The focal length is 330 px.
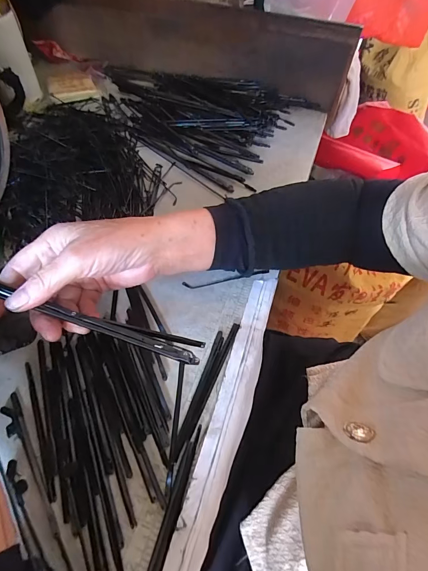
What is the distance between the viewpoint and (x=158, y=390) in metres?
0.263

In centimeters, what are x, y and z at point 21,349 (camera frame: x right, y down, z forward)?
(-16.1, 5.1, 27.4)

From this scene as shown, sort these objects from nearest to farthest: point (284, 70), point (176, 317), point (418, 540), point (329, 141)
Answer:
point (418, 540) < point (176, 317) < point (284, 70) < point (329, 141)

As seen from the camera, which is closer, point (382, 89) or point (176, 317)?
point (176, 317)

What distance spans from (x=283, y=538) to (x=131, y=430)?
16.3 cm

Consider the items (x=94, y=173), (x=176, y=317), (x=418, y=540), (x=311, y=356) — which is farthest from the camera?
(x=311, y=356)

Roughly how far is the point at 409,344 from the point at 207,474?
160 millimetres

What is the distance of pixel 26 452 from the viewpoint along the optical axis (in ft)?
0.769

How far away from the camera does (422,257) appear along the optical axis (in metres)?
0.257

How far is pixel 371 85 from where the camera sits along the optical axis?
4.303 feet

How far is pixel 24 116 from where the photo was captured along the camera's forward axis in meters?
0.462

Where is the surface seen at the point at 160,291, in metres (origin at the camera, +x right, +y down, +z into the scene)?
(-0.051, 0.004, 0.310)

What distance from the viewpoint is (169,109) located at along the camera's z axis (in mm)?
469

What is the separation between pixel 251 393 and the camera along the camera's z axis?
26.7 cm

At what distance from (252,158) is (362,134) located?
0.556m

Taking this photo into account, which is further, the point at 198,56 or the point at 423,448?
the point at 198,56

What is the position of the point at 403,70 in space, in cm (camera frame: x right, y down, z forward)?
(73.4, -83.7, 121.8)

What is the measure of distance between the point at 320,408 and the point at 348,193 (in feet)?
0.648

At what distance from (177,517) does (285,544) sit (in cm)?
12.2

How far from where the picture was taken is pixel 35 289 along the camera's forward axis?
0.742 ft

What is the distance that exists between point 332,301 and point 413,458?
512 mm

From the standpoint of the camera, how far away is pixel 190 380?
26.9cm

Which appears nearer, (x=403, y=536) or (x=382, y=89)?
(x=403, y=536)
